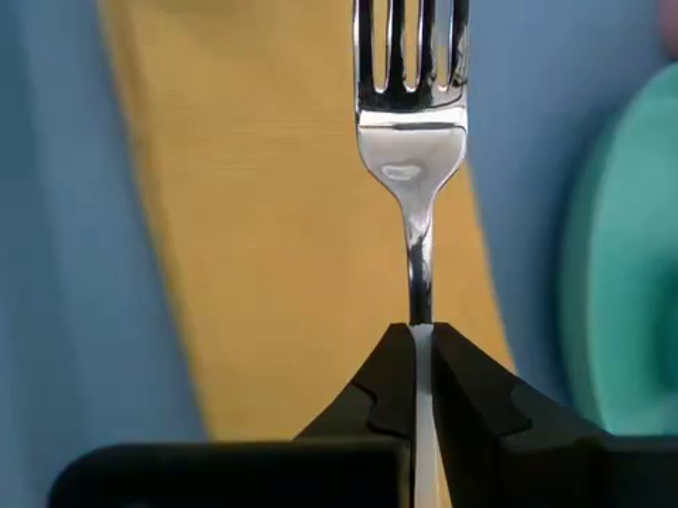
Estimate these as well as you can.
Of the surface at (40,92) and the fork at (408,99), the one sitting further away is the surface at (40,92).
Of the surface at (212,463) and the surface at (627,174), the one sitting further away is the surface at (627,174).
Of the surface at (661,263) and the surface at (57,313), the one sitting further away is the surface at (661,263).
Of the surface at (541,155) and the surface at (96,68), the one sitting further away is the surface at (541,155).
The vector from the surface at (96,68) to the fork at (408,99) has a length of 3.8 inches.
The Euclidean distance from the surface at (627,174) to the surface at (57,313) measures 10.7 inches.
